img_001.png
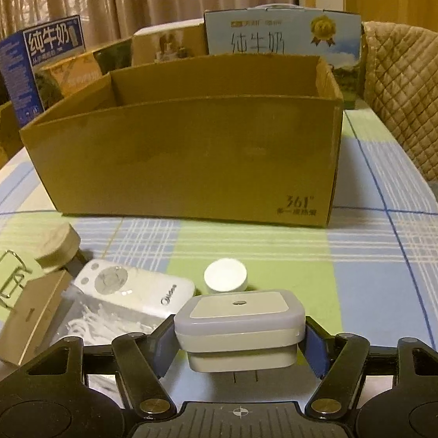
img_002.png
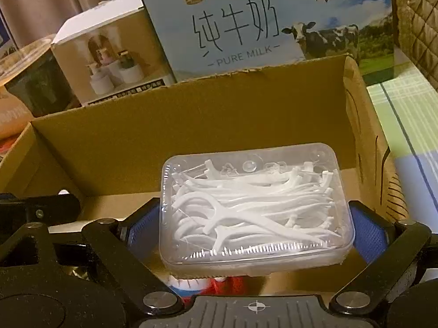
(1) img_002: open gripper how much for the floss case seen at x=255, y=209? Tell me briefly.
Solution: 71 millimeters, roughly.
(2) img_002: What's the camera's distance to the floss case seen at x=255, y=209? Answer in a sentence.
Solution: Its depth is about 121 millimeters.
